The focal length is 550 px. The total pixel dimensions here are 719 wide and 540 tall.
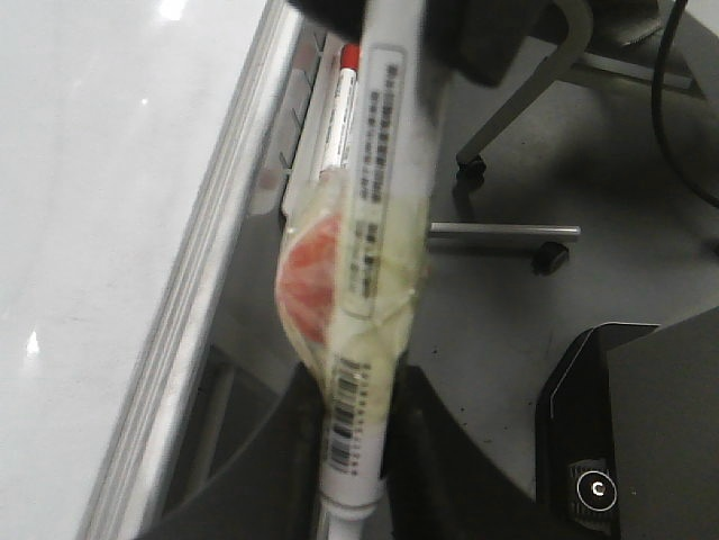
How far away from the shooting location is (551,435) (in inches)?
34.66

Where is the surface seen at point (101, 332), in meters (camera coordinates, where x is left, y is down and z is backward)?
(0.087, 0.029, -0.186)

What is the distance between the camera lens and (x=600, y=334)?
868 mm

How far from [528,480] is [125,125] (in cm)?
91.0

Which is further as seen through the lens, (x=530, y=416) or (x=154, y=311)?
(x=530, y=416)

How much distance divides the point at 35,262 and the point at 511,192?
1116 millimetres

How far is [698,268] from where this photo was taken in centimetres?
110.1

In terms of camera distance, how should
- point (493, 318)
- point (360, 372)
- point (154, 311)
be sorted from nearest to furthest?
point (360, 372) < point (154, 311) < point (493, 318)

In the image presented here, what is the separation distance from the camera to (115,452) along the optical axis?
17.8 cm

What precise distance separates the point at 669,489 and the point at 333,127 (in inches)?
21.20

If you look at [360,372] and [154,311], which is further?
[154,311]

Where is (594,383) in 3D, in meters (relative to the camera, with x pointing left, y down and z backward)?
(-0.352, 0.207, -0.833)

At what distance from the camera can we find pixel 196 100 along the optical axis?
0.232m

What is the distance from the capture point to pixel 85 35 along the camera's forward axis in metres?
0.211

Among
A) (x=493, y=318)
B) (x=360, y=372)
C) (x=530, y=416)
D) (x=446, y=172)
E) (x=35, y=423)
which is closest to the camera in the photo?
(x=360, y=372)

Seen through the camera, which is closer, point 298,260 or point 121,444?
point 298,260

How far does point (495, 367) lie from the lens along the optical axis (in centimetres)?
102.4

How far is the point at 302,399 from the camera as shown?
0.095 m

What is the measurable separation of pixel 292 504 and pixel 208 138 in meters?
0.185

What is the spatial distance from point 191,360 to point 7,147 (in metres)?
0.093

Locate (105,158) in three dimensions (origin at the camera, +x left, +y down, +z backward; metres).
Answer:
(0.093, -0.032, -0.203)

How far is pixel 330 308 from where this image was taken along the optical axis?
0.098 m

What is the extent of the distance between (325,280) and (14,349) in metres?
0.122
